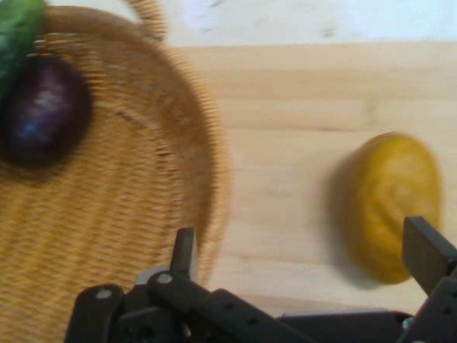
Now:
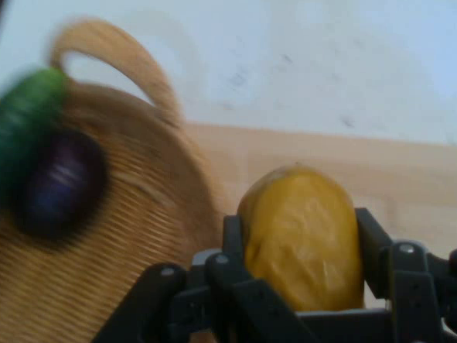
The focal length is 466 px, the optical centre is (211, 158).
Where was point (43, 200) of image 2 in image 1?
[28, 126]
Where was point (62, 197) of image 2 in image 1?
[48, 122]
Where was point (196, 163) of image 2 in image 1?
[188, 76]
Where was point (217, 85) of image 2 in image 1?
[195, 9]
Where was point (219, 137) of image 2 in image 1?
[202, 60]
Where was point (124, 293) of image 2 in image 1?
[117, 218]
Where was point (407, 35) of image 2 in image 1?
out of view
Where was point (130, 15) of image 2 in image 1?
out of view
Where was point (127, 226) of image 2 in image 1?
[114, 154]
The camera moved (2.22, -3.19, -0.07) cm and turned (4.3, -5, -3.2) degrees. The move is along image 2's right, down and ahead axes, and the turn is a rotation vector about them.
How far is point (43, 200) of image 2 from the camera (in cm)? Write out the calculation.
Match in image 1: (28, 126)
Lens distortion: small
Without the rotation = (28, 126) rotated by (-4.3, 5, 3.2) degrees = (75, 153)
Disparity in y = 153 - 200 = -47 px
Pixels from centre = 153 - 158 = -5 px
Depth = (focal length * move down - pixels from centre * move ahead) / disparity = (466 * (-3.19) - (-5) * (-0.07)) / (-47) = (-1486.54 - 0.35) / (-47) = -1486.89 / (-47) = 31.6 cm
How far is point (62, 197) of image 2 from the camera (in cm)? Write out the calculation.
Match in image 1: (48, 122)
Lens distortion: small
Without the rotation = (48, 122) rotated by (-4.3, 5, 3.2) degrees = (94, 150)
Disparity in y = 150 - 197 = -47 px
Pixels from centre = 150 - 158 = -8 px
Depth = (focal length * move down - pixels from centre * move ahead) / disparity = (466 * (-3.19) - (-8) * (-0.07)) / (-47) = (-1486.54 - 0.56) / (-47) = -1487.1 / (-47) = 31.6 cm
